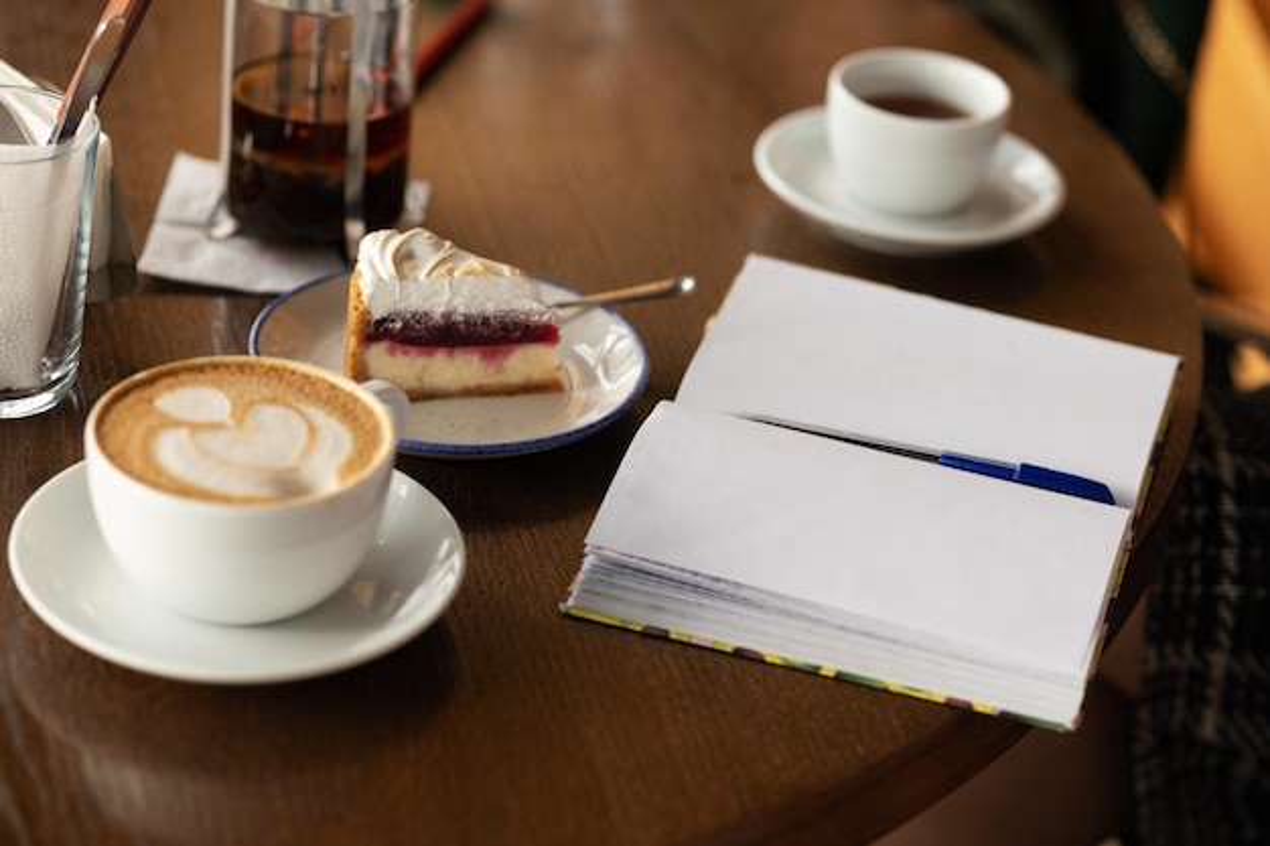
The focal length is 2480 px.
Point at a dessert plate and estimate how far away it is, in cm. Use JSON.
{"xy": [479, 418], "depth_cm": 101.6}
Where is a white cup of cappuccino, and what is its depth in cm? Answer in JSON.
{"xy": [242, 481], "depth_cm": 82.7}
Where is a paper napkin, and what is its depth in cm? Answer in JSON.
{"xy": [234, 252], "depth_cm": 114.3}
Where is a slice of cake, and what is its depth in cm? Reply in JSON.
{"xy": [447, 321], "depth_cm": 101.2}
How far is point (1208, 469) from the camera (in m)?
1.270
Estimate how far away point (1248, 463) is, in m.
1.272
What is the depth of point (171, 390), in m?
0.864
